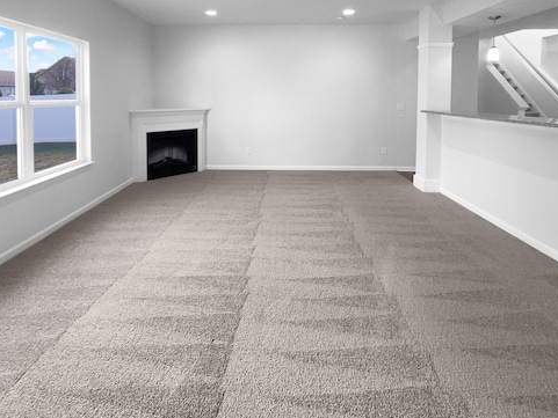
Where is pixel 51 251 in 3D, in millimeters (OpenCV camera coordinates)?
(-1862, 349, 4457)

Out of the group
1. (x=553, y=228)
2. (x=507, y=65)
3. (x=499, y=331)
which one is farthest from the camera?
(x=507, y=65)

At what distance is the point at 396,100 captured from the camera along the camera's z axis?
9061mm

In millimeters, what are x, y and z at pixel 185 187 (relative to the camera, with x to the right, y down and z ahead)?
(-1347, -320, 7709)

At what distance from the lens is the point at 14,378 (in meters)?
2.45

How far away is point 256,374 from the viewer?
2.46 m

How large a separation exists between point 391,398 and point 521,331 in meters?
1.06

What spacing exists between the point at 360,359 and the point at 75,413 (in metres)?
1.26

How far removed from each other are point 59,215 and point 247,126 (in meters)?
4.60

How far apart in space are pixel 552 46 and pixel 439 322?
11.1 meters

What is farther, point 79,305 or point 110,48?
point 110,48

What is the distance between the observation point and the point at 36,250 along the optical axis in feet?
14.7

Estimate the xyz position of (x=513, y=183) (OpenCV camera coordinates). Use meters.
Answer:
(2.20, -0.24, 4.94)

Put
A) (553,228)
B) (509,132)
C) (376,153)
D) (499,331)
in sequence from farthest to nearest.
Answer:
(376,153), (509,132), (553,228), (499,331)

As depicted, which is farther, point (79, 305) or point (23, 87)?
point (23, 87)

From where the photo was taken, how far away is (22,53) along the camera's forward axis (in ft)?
14.9

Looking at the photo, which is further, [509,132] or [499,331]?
[509,132]

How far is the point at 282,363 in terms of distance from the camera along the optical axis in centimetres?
257

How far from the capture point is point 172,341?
2.81m

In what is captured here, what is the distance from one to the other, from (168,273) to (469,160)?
12.6 ft

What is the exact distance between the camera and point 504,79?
10746 millimetres

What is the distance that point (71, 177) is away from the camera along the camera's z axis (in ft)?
18.4

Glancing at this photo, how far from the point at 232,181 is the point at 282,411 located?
6.22m
